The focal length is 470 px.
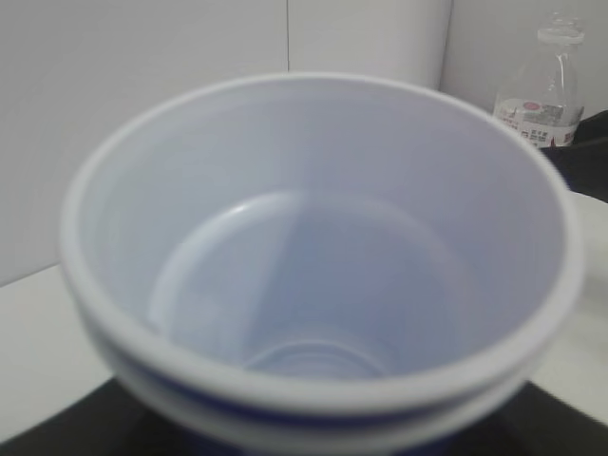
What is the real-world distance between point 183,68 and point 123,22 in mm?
68

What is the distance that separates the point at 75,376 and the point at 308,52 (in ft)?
1.325

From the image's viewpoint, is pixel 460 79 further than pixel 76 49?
Yes

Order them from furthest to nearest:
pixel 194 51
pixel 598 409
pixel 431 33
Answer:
pixel 431 33 > pixel 194 51 > pixel 598 409

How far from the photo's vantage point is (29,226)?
0.381m

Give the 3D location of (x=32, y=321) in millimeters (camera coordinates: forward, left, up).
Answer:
(349, 200, -81)

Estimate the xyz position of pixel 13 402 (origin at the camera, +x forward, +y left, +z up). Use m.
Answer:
(0.291, 0.179, -0.117)

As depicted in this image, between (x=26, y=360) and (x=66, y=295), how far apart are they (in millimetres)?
63

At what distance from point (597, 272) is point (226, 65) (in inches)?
15.33

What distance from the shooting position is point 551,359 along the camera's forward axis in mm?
330

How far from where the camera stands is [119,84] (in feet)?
1.285

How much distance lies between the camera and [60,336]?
0.337 metres

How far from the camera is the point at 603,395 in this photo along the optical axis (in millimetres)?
306

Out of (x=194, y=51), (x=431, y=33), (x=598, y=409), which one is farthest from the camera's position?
(x=431, y=33)

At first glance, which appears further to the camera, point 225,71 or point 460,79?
point 460,79

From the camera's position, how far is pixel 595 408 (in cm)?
29.8

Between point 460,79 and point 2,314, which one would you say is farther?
point 460,79

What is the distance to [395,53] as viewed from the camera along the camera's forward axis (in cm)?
67.8

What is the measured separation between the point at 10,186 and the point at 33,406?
0.549ft

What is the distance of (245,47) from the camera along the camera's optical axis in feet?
1.548

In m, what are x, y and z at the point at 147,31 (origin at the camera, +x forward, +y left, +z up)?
(0.392, 0.130, 0.150)

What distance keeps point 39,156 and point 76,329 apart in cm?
13.7

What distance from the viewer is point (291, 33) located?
0.511 metres
